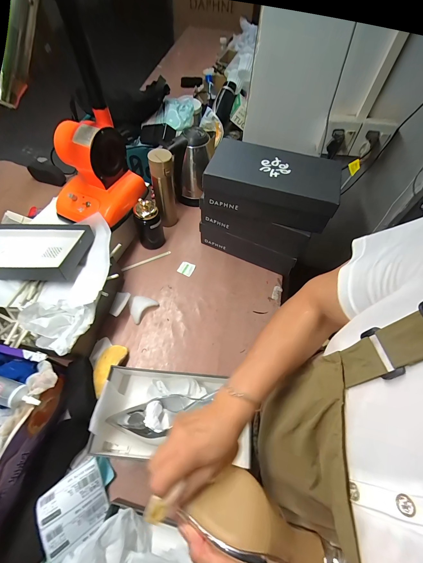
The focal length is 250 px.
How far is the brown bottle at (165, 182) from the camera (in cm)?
75.3
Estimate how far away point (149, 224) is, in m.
0.700
